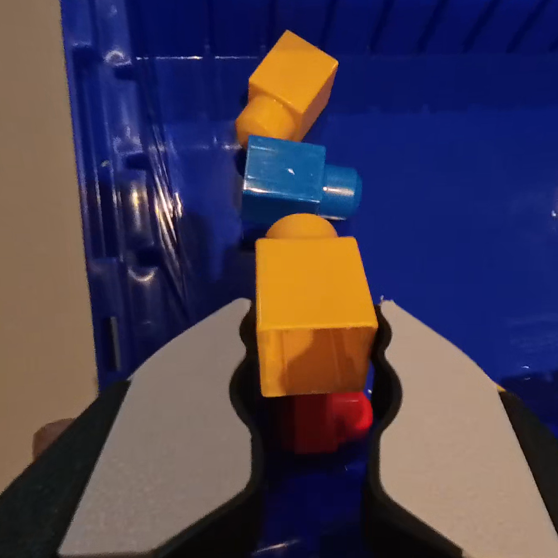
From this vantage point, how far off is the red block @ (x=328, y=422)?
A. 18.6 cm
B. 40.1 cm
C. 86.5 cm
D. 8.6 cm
A. 18.6 cm

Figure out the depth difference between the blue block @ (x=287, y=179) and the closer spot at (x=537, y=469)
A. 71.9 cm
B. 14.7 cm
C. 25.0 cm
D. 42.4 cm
B. 14.7 cm

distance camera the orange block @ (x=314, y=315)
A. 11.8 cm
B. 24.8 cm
A. 11.8 cm

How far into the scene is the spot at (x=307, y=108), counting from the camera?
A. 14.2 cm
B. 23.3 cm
B. 23.3 cm

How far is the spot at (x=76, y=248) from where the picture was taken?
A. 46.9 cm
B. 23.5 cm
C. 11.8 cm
B. 23.5 cm

